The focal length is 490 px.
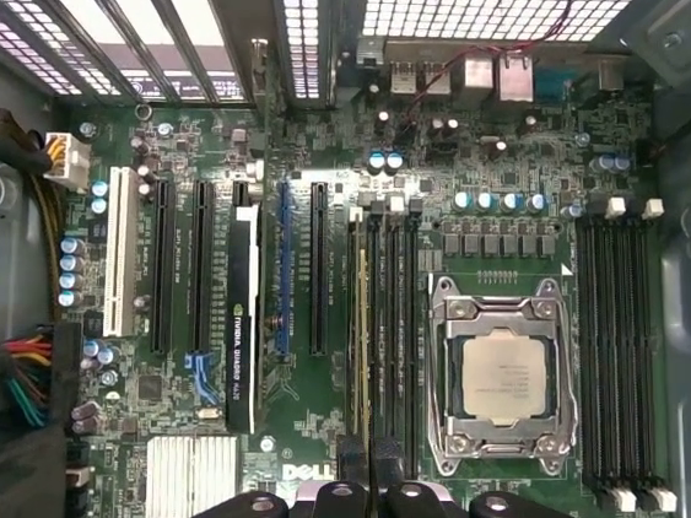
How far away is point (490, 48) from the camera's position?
23.9cm

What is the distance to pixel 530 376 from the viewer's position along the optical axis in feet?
0.82

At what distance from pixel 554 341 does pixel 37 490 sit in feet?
0.82

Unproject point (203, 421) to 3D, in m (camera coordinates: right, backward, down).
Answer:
(-0.074, -0.247, 0.084)

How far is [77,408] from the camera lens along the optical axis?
23.5 cm

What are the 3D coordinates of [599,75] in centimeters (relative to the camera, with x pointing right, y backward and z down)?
(13.0, -25.1, -9.4)

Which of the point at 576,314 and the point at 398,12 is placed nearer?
the point at 398,12

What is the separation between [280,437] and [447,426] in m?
0.09

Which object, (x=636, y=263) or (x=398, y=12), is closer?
(x=398, y=12)

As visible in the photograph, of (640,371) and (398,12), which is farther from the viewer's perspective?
(640,371)

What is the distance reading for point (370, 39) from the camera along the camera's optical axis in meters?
0.24

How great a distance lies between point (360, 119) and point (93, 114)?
5.70 inches

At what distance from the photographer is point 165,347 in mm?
249

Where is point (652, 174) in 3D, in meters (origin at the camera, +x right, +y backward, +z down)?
(0.171, -0.271, -0.047)

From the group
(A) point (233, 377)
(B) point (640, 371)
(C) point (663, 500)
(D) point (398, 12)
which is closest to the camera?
(A) point (233, 377)

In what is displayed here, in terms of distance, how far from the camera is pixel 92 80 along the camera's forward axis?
0.23m

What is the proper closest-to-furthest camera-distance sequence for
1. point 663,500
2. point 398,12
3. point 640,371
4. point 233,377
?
point 233,377
point 398,12
point 663,500
point 640,371

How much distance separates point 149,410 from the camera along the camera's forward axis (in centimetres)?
24.7

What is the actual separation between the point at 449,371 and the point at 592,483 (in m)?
0.09

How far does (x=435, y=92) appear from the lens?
0.26 meters

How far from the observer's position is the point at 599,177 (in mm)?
270

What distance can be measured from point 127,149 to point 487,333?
21.5 centimetres

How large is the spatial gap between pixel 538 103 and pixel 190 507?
281mm
